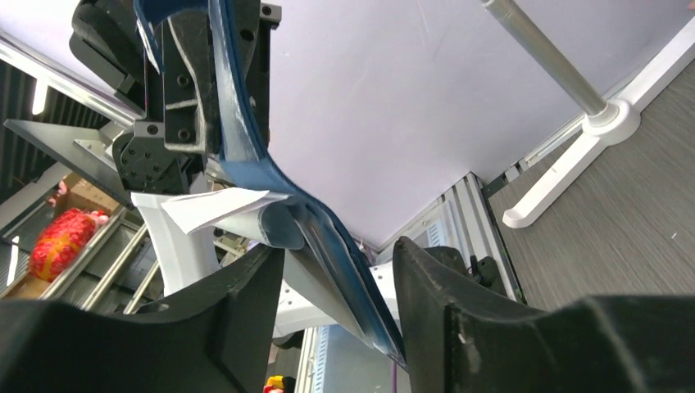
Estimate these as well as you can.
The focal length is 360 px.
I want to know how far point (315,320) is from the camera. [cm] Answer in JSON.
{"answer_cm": 43.6}
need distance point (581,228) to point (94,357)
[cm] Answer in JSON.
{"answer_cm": 51.3}
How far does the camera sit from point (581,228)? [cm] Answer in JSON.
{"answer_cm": 43.8}
